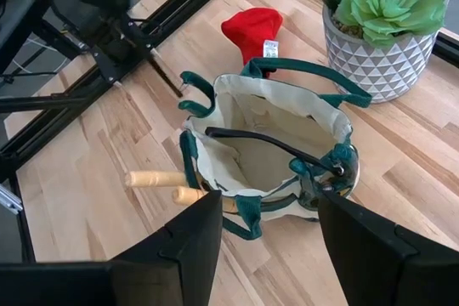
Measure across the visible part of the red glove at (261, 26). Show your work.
Physical size ≈ 9.0 cm
Opposite edges: (235, 44), (279, 15)
Apparent size = √((279 − 235)² + (44 − 15)²) = 53 px
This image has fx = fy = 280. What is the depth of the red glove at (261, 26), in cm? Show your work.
Distance from the camera = focal length × physical size ÷ apparent size = 280 × 9.0 ÷ 53 = 47.5 cm
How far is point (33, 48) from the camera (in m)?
2.421
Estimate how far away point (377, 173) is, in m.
0.363
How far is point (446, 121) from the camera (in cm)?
35.8
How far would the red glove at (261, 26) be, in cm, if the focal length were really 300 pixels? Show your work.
Distance from the camera = focal length × physical size ÷ apparent size = 300 × 9.0 ÷ 53 = 50.9 cm
